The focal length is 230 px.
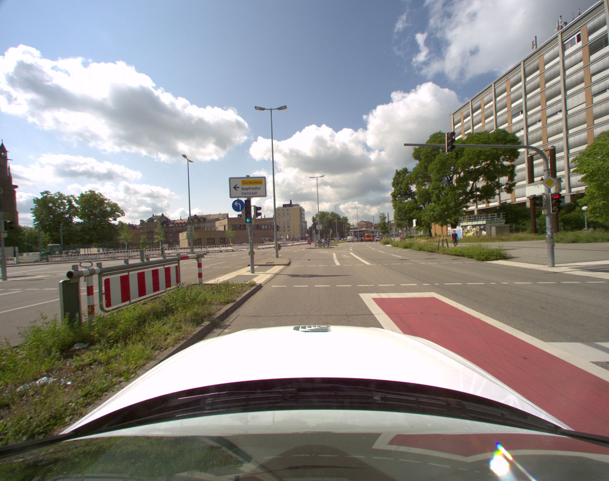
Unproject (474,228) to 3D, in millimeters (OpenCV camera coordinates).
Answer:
(23066, -1452, 31689)

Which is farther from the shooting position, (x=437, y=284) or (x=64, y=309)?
(x=437, y=284)

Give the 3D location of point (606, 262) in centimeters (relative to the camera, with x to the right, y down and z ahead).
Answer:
(1251, 98, 957)

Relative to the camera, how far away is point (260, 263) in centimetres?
1411

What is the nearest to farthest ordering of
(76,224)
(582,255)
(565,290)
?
(565,290)
(582,255)
(76,224)

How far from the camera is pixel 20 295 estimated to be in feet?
24.7

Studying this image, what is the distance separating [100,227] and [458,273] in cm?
9822

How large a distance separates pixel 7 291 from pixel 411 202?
158ft

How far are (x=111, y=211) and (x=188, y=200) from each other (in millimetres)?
66996

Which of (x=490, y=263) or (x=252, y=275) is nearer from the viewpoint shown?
(x=252, y=275)

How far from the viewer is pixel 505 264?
453 inches

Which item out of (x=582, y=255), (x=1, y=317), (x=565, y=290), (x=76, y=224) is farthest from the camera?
(x=76, y=224)

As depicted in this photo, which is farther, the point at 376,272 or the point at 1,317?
the point at 376,272

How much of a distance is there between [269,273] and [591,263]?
13.9 metres

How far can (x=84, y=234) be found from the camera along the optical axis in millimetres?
70518

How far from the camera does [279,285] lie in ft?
25.2

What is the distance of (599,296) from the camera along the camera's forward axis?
542cm

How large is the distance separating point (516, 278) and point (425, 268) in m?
3.56

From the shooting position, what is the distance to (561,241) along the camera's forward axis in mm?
19293

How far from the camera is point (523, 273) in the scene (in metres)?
8.64

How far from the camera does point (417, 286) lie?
7071 millimetres

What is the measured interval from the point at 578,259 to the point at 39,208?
111 meters

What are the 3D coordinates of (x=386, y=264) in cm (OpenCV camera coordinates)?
(452, 145, 1326)
